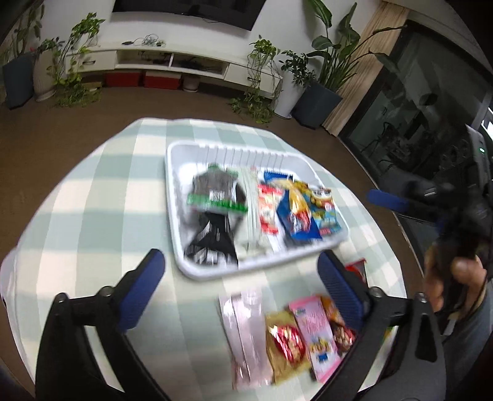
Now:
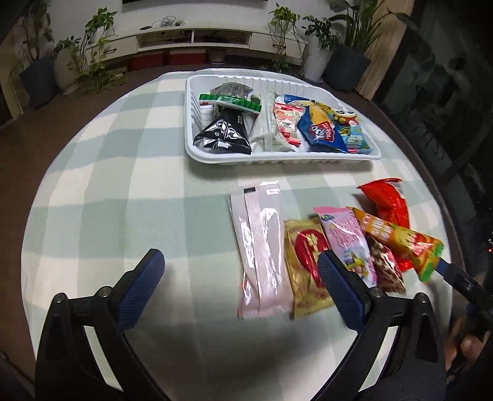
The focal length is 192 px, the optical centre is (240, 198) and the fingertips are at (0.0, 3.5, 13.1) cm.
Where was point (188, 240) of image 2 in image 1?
[186, 340]
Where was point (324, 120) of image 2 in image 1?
[303, 208]
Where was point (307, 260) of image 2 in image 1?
[283, 347]
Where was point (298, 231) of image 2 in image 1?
[276, 326]
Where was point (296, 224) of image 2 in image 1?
[274, 319]
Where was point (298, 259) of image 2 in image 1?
[276, 347]
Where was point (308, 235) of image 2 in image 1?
[284, 328]
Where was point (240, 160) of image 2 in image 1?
[227, 272]
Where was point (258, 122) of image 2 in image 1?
[243, 225]
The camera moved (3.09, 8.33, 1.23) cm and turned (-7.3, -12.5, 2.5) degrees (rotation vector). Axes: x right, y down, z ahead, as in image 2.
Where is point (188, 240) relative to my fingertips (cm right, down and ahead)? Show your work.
In image 1: (186, 340)
Lens distortion: too large to triangulate
Depth ≈ 15.1 cm
Right of the camera ≈ -4.4 cm
Down from the camera ≈ 3.4 cm
From the fingertips = (right, down, depth) - fingertips = (-4.4, 3.4, 15.1) - (0.0, 3.5, 13.1) = (-4.4, -0.1, 2.0) cm
Between the fingers? no
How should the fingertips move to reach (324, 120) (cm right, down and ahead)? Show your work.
In image 1: (303, 208)
Lens distortion: too large to triangulate
Depth ≈ 22.8 cm
Right of the camera ≈ 11.5 cm
Down from the camera ≈ -10.6 cm
From the fingertips = (right, down, depth) - fingertips = (11.5, -10.6, 22.8) - (0.0, 3.5, 13.1) = (11.5, -14.1, 9.7) cm
Between the fingers? no
